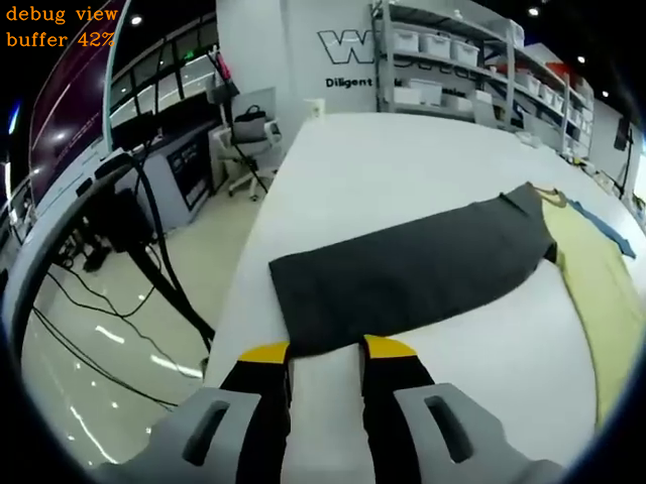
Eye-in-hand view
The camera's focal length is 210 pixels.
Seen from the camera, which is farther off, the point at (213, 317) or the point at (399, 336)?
the point at (213, 317)
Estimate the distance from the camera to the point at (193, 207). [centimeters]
166.9 centimeters
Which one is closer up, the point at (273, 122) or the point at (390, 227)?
the point at (390, 227)
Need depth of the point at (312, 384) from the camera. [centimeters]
11.0 centimeters
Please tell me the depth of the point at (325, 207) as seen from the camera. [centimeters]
25.2 centimeters
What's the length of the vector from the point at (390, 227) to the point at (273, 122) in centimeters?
173.1 centimeters
